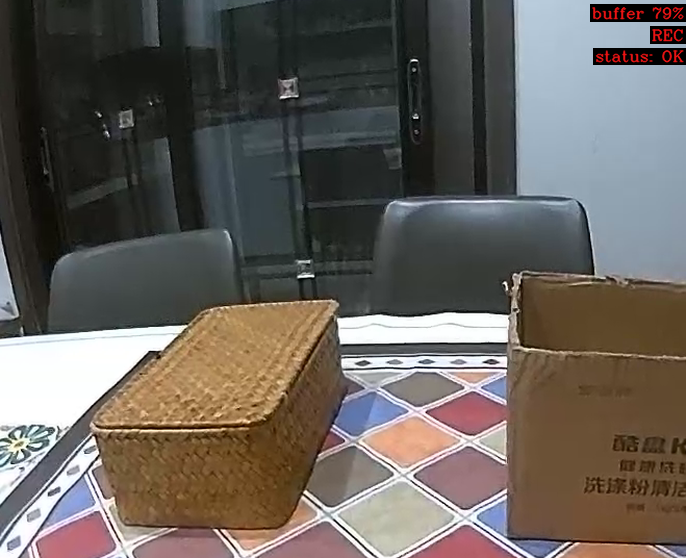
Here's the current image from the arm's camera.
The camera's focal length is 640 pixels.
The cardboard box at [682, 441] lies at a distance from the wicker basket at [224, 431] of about 1.0 ft.
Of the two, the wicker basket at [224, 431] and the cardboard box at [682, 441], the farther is the wicker basket.
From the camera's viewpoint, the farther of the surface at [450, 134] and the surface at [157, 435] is the surface at [450, 134].
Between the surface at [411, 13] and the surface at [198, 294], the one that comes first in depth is the surface at [198, 294].
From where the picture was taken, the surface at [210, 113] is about 5.9 ft away.
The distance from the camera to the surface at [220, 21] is 5.6 ft.
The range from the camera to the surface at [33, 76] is 6.2 ft.
